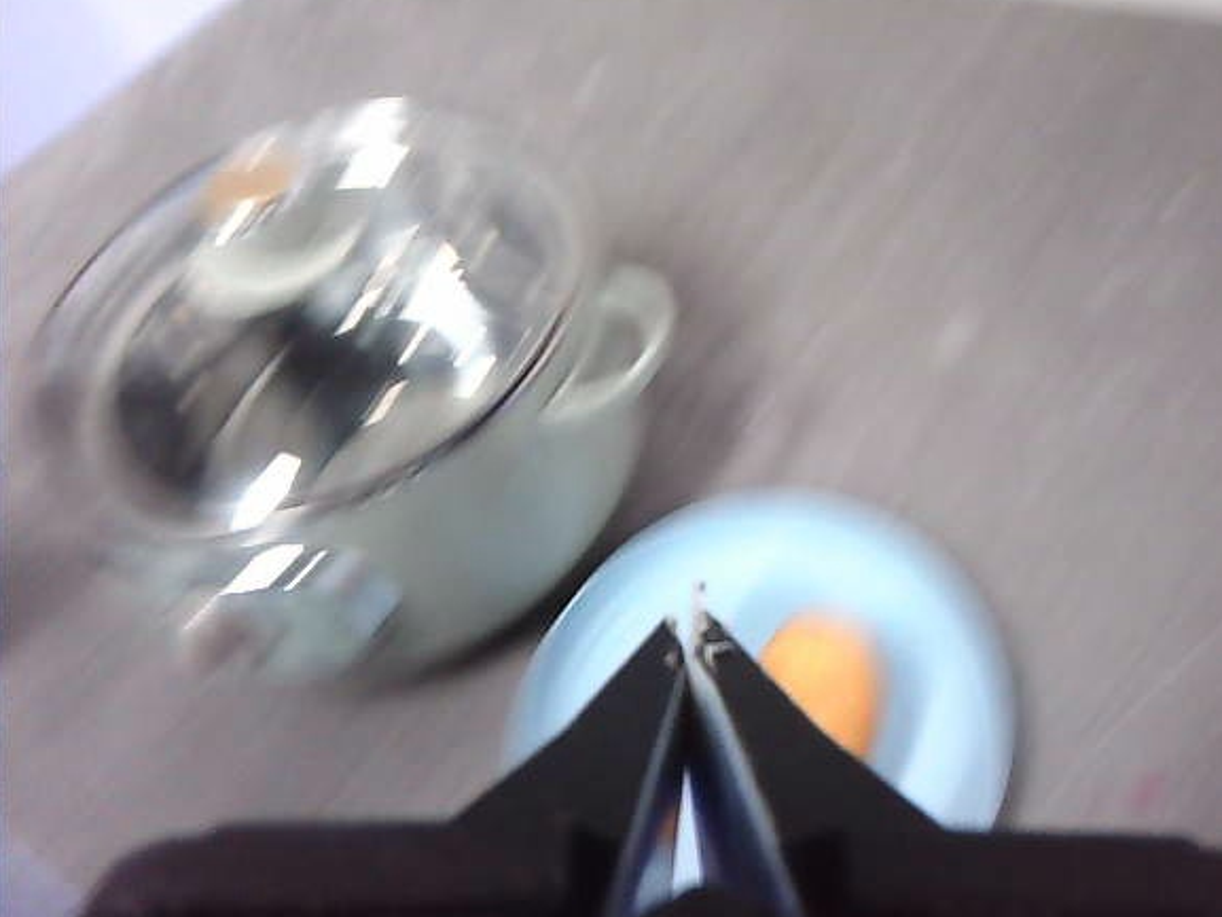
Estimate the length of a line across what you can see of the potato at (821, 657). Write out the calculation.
Physical size ≈ 4.8 cm
Endpoints: (788, 622), (877, 716)
Apparent size = sqrt((877 - 788)^2 + (716 - 622)^2) = 129 px
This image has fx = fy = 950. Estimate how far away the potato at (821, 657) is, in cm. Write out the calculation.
Depth = focal length * physical size / apparent size = 950 * 4.8 / 129 = 35.3 cm
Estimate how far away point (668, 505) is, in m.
0.49
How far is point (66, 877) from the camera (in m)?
0.42
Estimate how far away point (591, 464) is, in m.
0.42
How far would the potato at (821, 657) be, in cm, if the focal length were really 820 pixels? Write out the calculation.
Depth = focal length * physical size / apparent size = 820 * 4.8 / 129 = 30.5 cm
